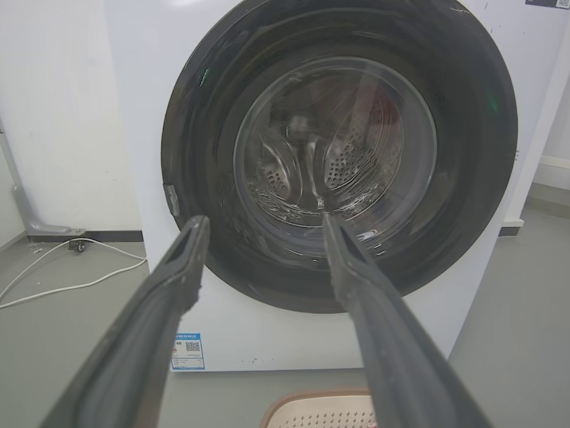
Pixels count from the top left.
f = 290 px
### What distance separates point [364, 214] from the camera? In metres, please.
0.535

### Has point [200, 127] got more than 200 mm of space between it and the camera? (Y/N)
Y

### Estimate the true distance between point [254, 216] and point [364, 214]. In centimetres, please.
20.0

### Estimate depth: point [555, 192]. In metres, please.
1.530

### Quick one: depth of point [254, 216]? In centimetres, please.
49.4

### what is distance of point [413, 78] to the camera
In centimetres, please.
38.0

